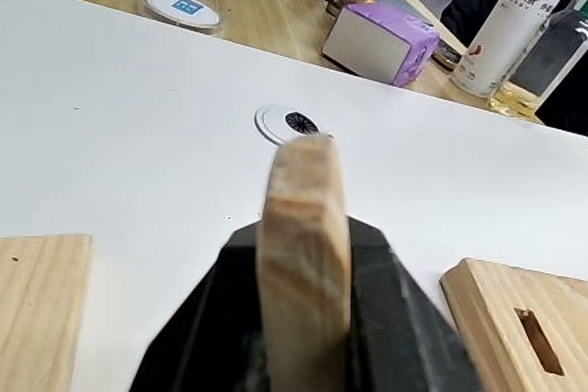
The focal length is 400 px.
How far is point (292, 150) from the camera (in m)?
0.072
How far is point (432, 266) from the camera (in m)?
0.264
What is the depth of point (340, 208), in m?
0.060
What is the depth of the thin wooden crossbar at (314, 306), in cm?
5.8
